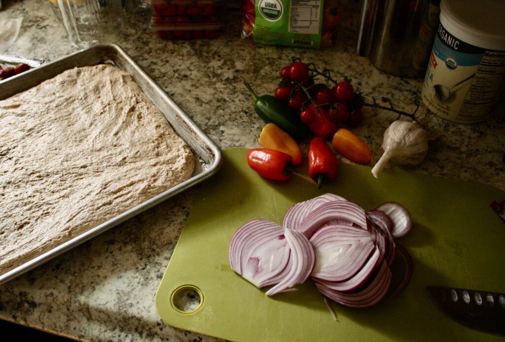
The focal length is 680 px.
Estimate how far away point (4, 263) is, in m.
0.602
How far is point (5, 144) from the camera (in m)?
0.703
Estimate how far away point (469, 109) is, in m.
0.721
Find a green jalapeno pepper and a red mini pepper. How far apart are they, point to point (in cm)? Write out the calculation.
Green jalapeno pepper: at (278, 114), depth ~ 72.7 cm
Red mini pepper: at (321, 161), depth ~ 67.0 cm
Difference across the image ~ 6.5 cm
Depth difference = 72.7 - 67.0 = 5.7 cm
Total distance = sqrt(difference across the image**2 + depth difference**2) = sqrt(6.5**2 + 5.7**2) = 8.6 cm
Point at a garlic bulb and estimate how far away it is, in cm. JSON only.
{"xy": [402, 145], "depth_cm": 68.0}
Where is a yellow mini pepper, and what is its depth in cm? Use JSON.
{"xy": [279, 142], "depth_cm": 70.7}
